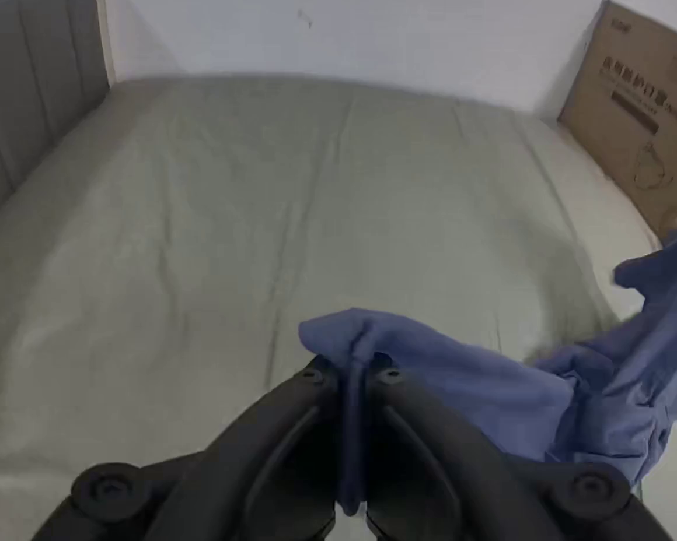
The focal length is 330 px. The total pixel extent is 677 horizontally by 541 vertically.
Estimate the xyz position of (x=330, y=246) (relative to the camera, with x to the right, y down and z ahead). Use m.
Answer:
(-0.011, -0.032, 0.443)

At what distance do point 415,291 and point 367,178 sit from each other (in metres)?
0.231

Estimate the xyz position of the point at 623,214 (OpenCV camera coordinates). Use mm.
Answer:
(698, -109, 610)

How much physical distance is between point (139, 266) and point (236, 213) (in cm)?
15.6

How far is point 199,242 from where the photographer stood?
41.7 centimetres

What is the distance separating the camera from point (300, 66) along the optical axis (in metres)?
0.792

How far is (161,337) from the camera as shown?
13.06 inches

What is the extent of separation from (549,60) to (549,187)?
550mm

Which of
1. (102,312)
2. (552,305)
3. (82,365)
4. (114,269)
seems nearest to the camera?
(82,365)

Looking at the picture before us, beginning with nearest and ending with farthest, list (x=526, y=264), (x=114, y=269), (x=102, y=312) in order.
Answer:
(x=102, y=312) → (x=114, y=269) → (x=526, y=264)

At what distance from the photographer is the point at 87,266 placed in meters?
0.367

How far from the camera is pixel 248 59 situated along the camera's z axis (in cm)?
76.1

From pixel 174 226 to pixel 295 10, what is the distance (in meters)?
0.657

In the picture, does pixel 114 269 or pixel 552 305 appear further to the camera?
pixel 552 305

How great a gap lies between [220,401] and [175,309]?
0.397ft

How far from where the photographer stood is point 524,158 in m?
0.688

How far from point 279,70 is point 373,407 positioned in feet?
3.069

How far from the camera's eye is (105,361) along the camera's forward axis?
0.302 metres

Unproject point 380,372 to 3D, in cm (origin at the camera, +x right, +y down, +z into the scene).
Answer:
(1.2, 3.2, 9.9)

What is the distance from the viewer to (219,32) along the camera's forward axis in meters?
0.691

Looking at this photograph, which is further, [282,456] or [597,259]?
[597,259]

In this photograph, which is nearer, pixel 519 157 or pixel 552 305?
pixel 552 305

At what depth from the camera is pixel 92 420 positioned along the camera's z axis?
0.856ft
